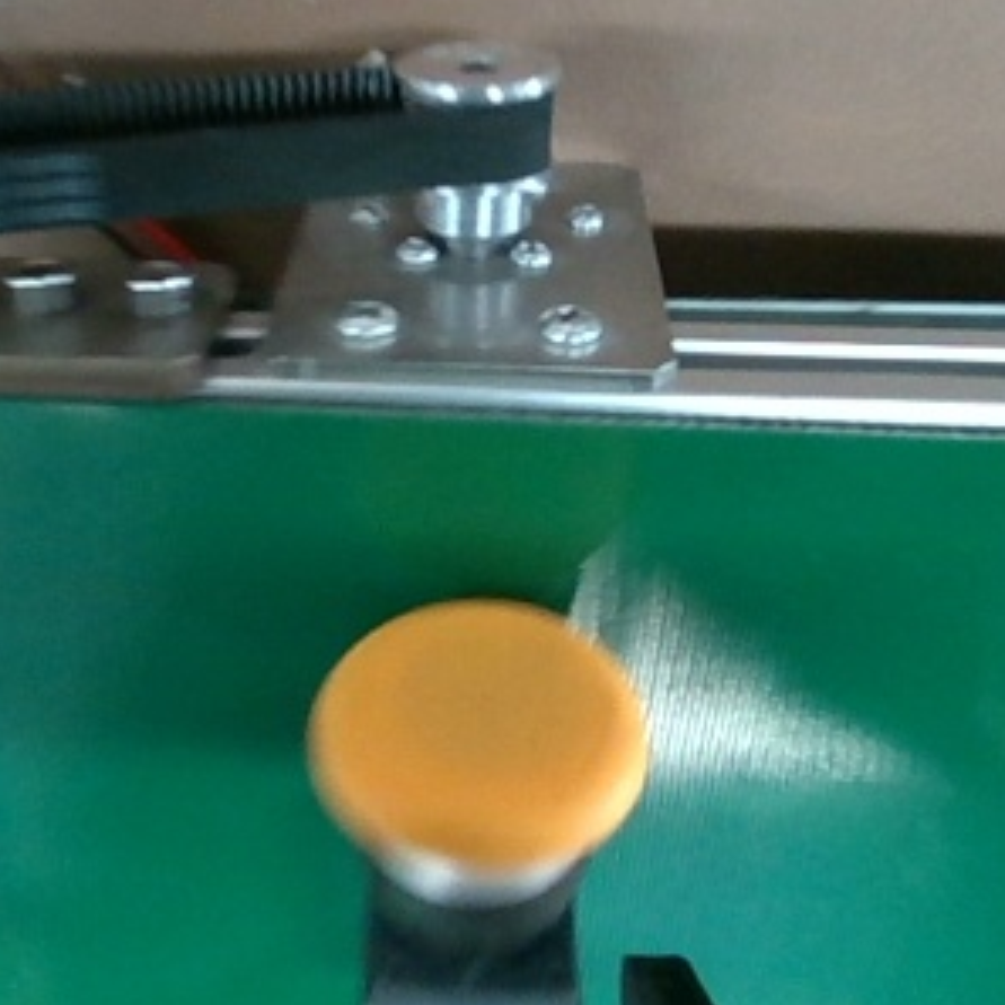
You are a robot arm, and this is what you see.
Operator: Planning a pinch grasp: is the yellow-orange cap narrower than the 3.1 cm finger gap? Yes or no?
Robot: No.
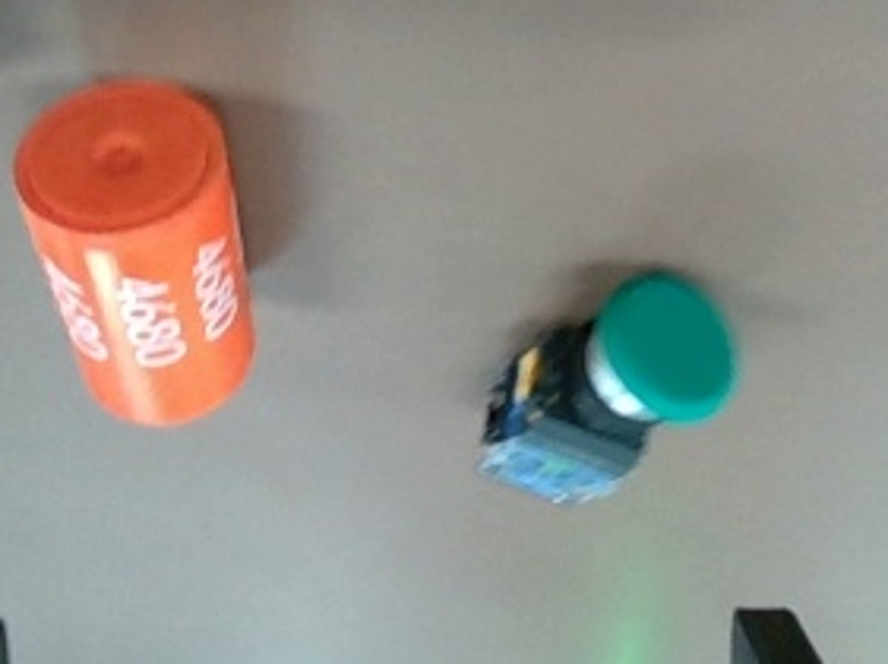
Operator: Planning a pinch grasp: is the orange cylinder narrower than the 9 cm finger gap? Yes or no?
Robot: Yes.
